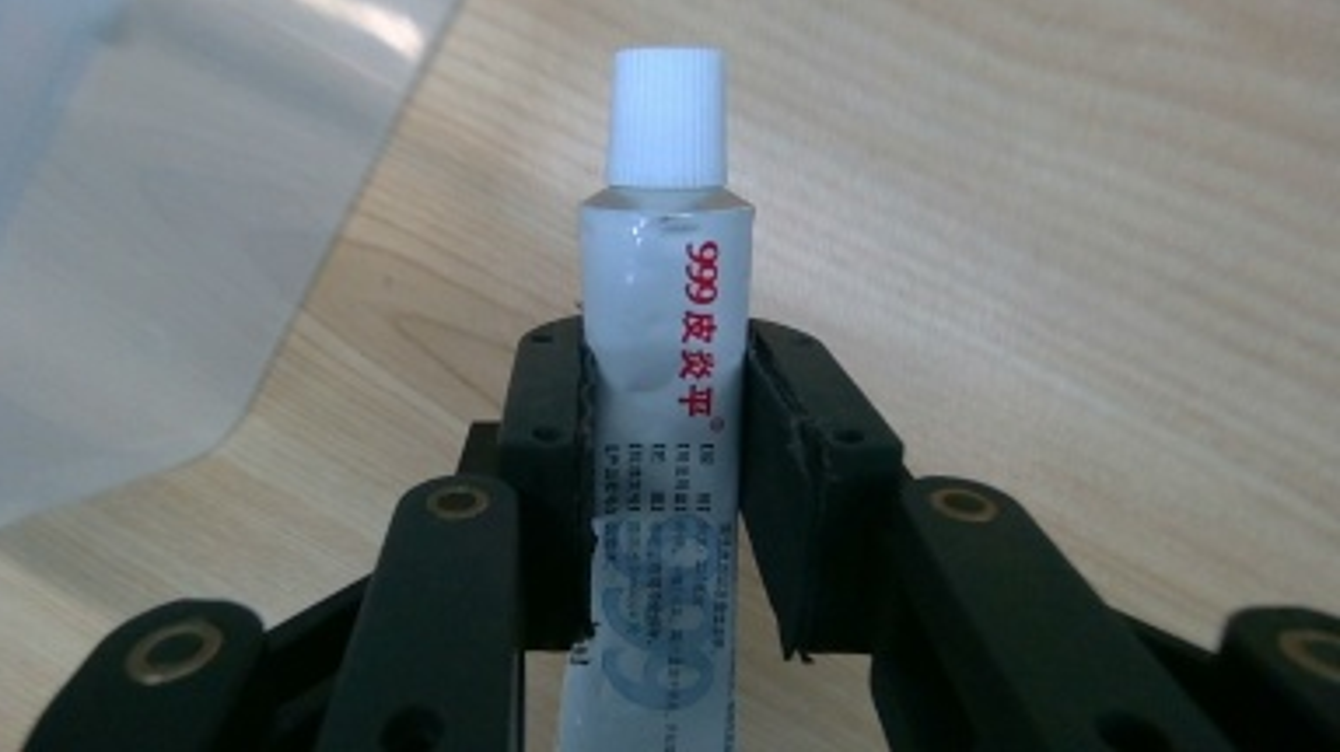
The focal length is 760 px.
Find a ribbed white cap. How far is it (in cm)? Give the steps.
Position in the image: (666, 113)
Endpoints: (666, 47), (666, 187)
Size in the image = 187 - 47 = 140 px
Real size ~ 1.6 cm
Depth = focal length * real size / size in the image = 760 * 1.6 / 140 = 8.7 cm
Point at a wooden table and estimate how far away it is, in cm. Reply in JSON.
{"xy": [1082, 176], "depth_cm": 16.0}
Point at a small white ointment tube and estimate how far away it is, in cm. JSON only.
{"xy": [663, 348], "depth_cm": 9.0}
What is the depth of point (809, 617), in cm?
7.7
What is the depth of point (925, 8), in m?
0.162
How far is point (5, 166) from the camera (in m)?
0.178
